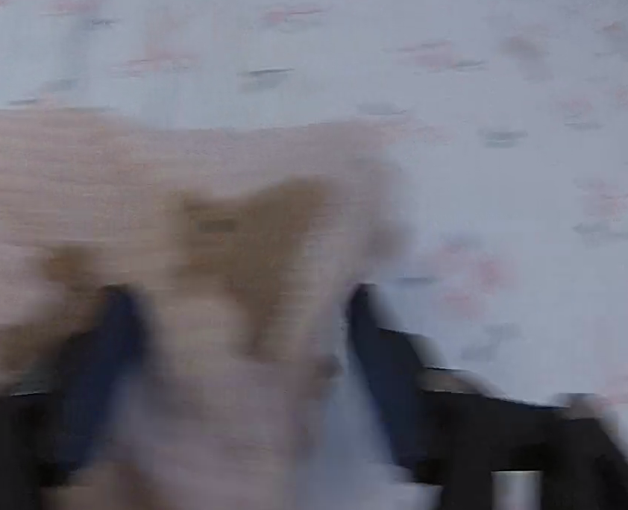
Query: What depth does the camera see the surface at [233, 13] at?
Result: 0.247 m
Query: The surface at [456, 68] vs the surface at [321, 461]: is the first one farther from the camera? Write 1 for yes and 0 for no.
Result: 1
Query: Could you work out the distance between the surface at [430, 87] and the surface at [525, 178]?
Result: 0.072 m
Query: From this vantage point, how far off is the surface at [430, 87]?
Result: 0.236 m
Query: How much distance lies between the surface at [456, 68] and the surface at [321, 461], point to point?
Result: 0.224 m
Query: Please identify which of the surface at [620, 19] and the surface at [525, 178] is nearest the camera.
Result: the surface at [525, 178]
Query: How far is the surface at [497, 227] from me, looking through this camera?
Result: 0.199 m
Query: How far is the surface at [620, 19] located from the surface at [497, 227]?
Result: 0.388 m
